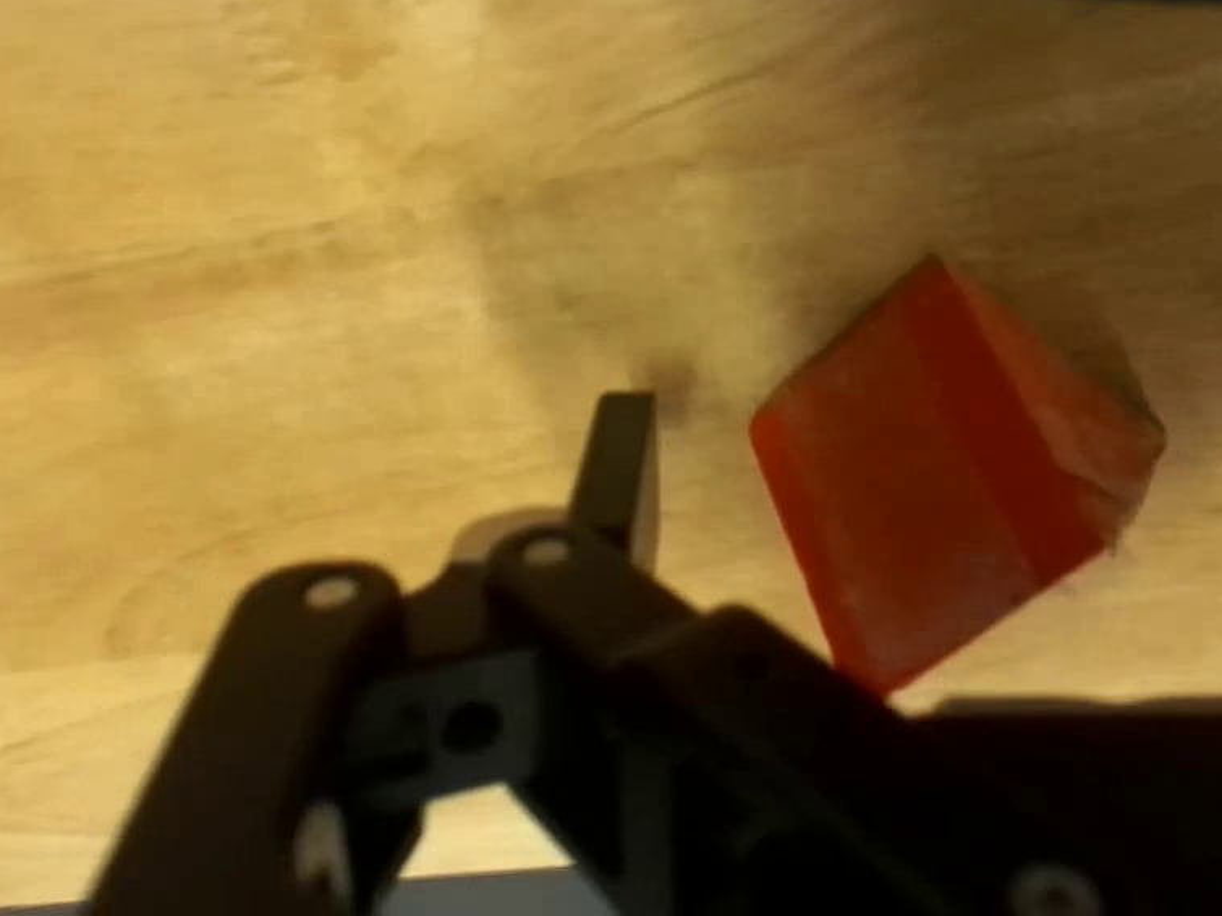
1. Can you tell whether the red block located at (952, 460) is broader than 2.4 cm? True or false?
true
